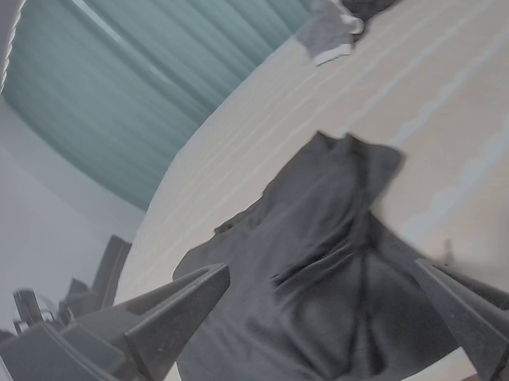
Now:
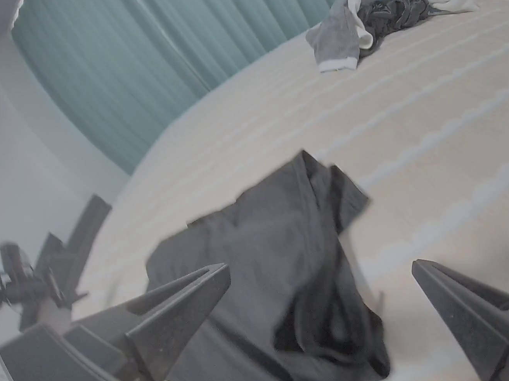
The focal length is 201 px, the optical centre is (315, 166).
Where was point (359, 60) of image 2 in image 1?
[353, 45]
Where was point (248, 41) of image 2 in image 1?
[237, 61]
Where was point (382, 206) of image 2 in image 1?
[417, 159]
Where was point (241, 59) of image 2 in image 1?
[233, 78]
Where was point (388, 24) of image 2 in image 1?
[370, 7]
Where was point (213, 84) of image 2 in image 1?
[211, 108]
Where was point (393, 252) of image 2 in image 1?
[442, 198]
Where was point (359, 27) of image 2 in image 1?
[344, 14]
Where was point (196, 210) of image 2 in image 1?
[222, 218]
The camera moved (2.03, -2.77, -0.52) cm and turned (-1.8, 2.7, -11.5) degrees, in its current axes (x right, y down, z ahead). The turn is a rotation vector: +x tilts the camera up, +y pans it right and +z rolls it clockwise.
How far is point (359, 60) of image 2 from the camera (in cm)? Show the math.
Match in image 1: (353, 45)
Lens distortion: too large to triangulate
Depth ≈ 38.9 cm
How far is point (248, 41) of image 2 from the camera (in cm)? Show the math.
Match in image 1: (237, 61)
Lens distortion: too large to triangulate
Depth ≈ 137.7 cm
